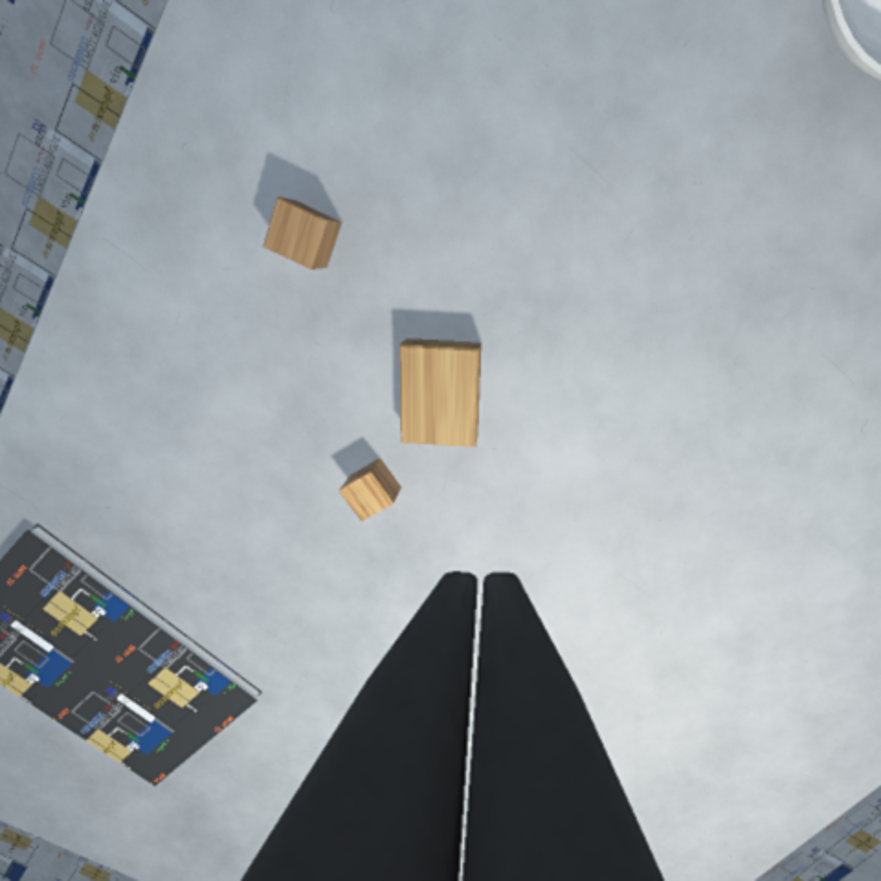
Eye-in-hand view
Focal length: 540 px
Tell me whether the jaws would still fall short of the block at (439,391) once pushed 100 millimetres along their axis. Reply YES or NO.
YES
Tell me whether the jaws would still fall short of the cube at (369,489) once pushed 600 millimetres along their axis. Reply YES or NO.
NO
Tell me whether the jaws would still fall short of the spot at pixel (278,285) once pushed 600 millimetres along their axis. Reply YES or NO.
NO
Tell me whether the jaws would still fall short of the block at (301,234) once pushed 200 millimetres along their axis. Reply YES or NO.
YES
Tell me whether the jaws would still fall short of the spot at pixel (379,300) once pushed 100 millimetres along their axis. Reply YES or NO.
YES
Tell me whether the jaws would still fall short of the spot at pixel (595,114) once pushed 500 millimetres along their axis. Reply YES or NO.
NO
side-to-side offset of the cube at (369,489) from fingertips
Tell me briefly.
89 millimetres left or so.
To aim at the block at (301,234), must I shift up or down in what my camera sees? Tell me briefly.
I'd say up.
